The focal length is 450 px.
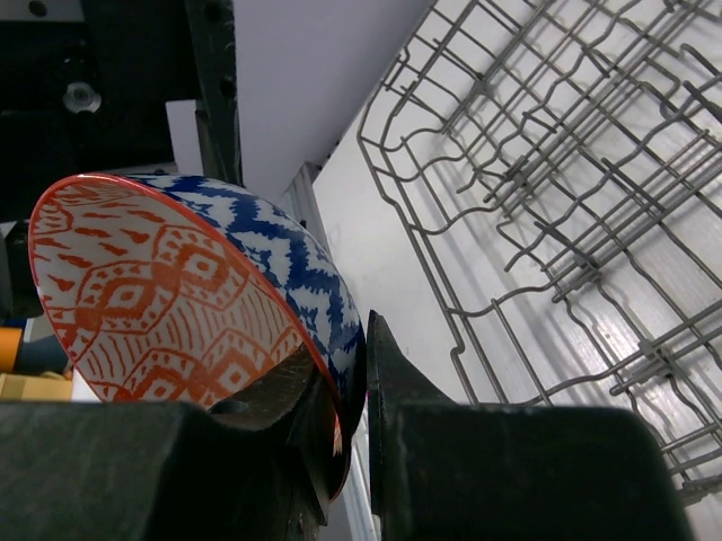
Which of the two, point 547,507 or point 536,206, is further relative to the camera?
point 536,206

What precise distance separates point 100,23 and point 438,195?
0.379 metres

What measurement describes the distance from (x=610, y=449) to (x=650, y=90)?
39.5cm

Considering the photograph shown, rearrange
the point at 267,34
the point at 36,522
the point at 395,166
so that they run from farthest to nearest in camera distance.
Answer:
the point at 267,34, the point at 395,166, the point at 36,522

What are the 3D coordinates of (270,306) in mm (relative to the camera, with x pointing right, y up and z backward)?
(-35, -14, -158)

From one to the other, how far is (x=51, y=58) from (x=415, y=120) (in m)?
0.441

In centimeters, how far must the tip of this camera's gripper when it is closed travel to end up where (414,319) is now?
36.5

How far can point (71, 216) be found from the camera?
0.135 meters

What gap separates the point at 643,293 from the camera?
0.315m

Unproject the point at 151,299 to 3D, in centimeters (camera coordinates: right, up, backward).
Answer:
(-8.2, -1.2, -16.6)

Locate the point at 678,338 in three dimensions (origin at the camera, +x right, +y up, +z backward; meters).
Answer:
(0.206, -0.047, -0.292)

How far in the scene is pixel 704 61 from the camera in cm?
31.1

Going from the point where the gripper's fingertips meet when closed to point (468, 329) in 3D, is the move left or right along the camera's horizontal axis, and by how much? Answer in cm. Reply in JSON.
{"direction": "right", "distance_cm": 8.7}

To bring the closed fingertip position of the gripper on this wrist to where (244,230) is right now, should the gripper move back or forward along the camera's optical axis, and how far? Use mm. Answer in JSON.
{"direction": "back", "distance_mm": 46}

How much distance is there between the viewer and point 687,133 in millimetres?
313

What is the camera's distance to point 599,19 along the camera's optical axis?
0.388m

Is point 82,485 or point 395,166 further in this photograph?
point 395,166

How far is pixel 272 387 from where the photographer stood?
0.085m

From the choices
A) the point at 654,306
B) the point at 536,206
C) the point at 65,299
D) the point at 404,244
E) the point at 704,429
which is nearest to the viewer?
the point at 65,299

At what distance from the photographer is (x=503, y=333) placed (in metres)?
0.406

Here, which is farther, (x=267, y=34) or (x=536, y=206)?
(x=267, y=34)

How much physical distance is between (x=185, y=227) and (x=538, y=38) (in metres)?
0.429

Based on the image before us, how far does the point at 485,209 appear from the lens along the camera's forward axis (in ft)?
1.437

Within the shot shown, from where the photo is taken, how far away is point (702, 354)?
280 millimetres

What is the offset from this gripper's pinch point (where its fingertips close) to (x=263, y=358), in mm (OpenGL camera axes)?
(-35, -16, -18)

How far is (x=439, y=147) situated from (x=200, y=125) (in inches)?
14.31

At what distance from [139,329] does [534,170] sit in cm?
35.9
